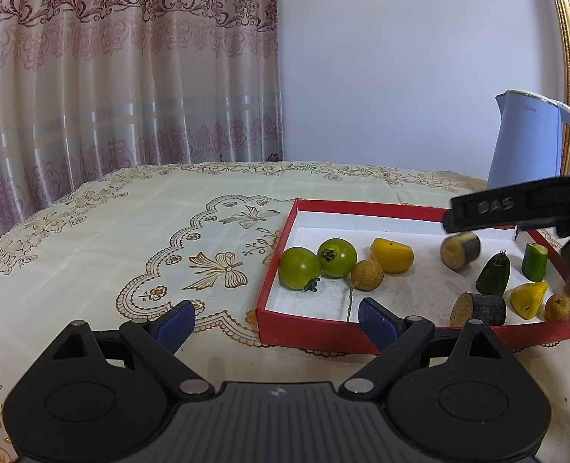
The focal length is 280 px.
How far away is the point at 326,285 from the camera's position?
240 millimetres

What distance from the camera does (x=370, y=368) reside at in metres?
0.07

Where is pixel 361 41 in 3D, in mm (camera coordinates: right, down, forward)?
(336, -821, 980)

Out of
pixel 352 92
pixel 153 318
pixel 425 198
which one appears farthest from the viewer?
pixel 352 92

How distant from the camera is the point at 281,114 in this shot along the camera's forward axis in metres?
1.30

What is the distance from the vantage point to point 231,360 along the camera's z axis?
170mm

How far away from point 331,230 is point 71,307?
0.29 m

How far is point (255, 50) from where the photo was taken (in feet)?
3.59

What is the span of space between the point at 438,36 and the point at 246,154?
1031mm

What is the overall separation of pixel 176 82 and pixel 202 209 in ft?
2.27

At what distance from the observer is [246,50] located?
1047 mm

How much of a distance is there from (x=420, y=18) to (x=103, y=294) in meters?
1.34

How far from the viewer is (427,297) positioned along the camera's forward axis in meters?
0.22

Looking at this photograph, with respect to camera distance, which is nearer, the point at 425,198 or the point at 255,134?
the point at 425,198

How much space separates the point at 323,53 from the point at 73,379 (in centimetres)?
134.6

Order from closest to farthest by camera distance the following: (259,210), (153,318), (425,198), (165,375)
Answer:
1. (165,375)
2. (153,318)
3. (259,210)
4. (425,198)

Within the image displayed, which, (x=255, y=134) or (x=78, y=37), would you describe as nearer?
(x=78, y=37)

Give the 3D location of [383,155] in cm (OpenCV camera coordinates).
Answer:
(44.0, -33.7, 116.5)

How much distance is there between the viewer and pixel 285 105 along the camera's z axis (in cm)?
127.6

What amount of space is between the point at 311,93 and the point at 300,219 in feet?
3.50

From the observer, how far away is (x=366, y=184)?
1.597ft

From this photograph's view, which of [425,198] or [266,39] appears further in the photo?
[266,39]

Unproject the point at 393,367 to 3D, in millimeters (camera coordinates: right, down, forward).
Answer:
(30, 37, 66)
